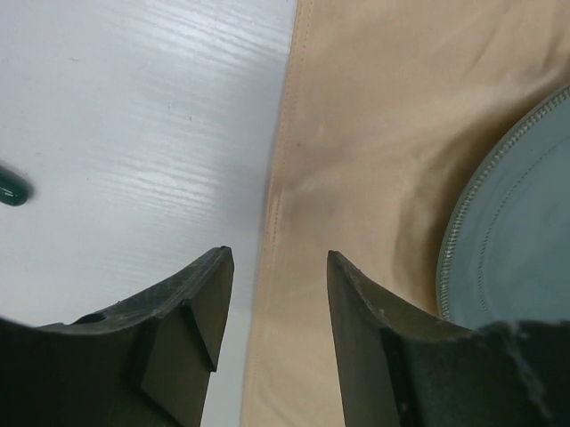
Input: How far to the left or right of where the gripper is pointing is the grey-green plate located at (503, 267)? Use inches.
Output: Right 5.3 in.
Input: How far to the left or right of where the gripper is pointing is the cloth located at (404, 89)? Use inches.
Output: Right 2.5 in.
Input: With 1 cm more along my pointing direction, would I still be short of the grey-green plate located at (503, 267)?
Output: Yes.
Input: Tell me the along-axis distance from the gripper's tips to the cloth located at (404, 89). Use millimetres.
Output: 82 mm.
